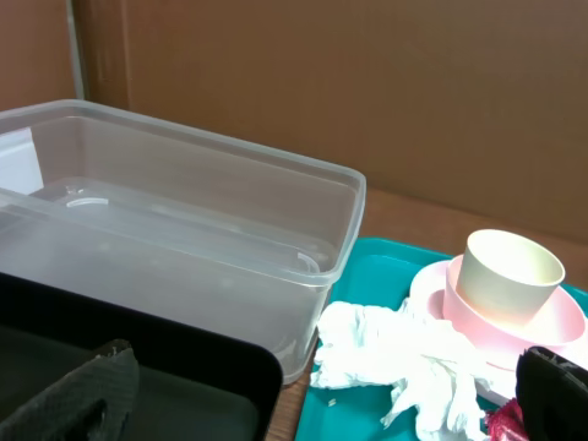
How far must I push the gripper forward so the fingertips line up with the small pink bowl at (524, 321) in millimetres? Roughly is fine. 174
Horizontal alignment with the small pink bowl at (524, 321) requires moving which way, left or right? right
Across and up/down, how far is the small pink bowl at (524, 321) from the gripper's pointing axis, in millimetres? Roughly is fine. 153 right, 135 down
